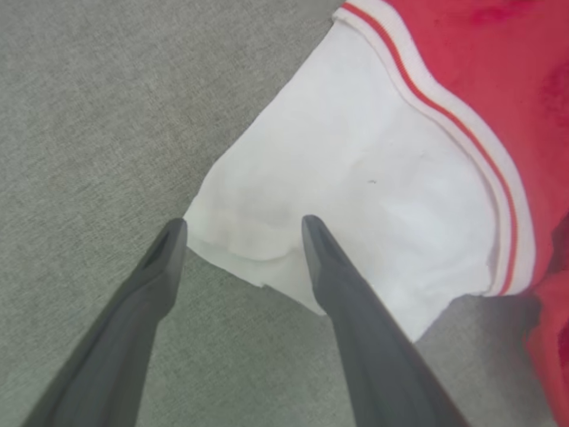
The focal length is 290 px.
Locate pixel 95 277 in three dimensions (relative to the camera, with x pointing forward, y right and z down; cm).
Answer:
(11.9, -8.2, 2.8)

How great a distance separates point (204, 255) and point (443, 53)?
14.6cm

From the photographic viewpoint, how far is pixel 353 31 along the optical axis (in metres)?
0.139

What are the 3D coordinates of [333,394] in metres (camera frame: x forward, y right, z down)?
(0.130, 0.022, 0.080)

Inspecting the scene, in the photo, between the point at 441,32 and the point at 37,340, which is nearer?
the point at 37,340

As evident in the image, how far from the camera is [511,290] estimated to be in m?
0.134

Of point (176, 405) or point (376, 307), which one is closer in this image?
point (376, 307)

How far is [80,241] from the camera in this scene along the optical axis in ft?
0.392

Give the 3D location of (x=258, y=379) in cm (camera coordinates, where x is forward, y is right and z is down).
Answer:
(12.6, -1.1, 7.2)

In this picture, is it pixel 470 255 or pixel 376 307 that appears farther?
pixel 470 255

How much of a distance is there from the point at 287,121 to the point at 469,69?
9.1 cm

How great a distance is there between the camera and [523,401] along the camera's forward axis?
145 mm

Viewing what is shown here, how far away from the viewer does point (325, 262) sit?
8.7cm

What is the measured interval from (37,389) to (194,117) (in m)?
0.139

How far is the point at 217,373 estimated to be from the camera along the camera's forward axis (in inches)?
4.88

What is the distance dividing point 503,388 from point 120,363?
0.559 ft

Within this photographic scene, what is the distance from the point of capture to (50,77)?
0.410ft

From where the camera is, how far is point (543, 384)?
0.389 ft

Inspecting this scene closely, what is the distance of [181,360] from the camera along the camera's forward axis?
122mm

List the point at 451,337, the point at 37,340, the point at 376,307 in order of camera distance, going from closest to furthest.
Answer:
the point at 376,307 → the point at 37,340 → the point at 451,337

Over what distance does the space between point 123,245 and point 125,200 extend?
0.065 ft

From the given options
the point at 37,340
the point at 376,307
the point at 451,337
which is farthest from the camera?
the point at 451,337

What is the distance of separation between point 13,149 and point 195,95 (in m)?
0.089
